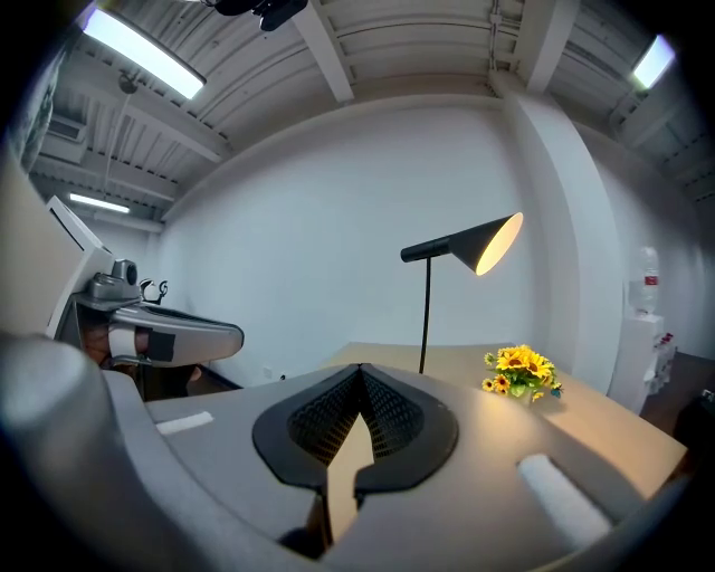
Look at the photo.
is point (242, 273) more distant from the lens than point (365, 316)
yes
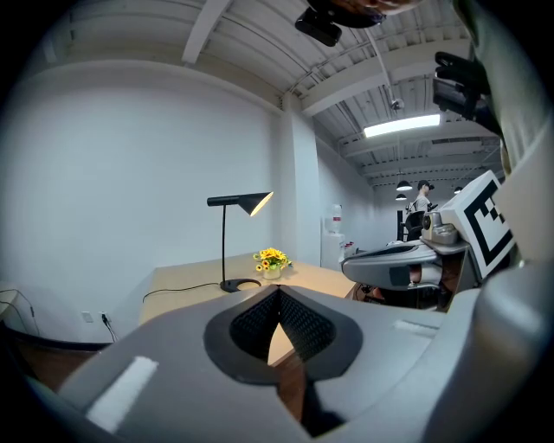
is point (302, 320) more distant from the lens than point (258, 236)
no
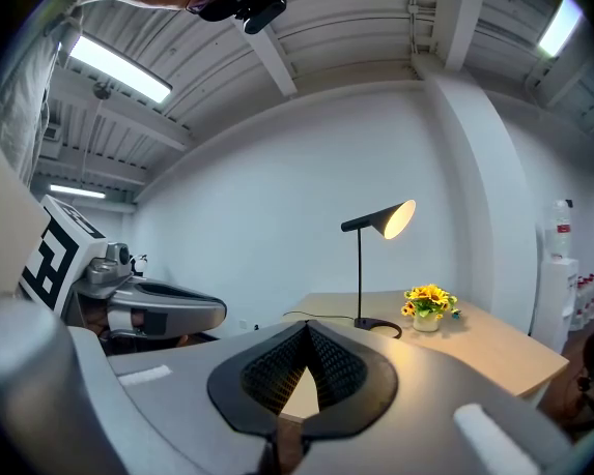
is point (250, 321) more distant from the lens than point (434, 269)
yes
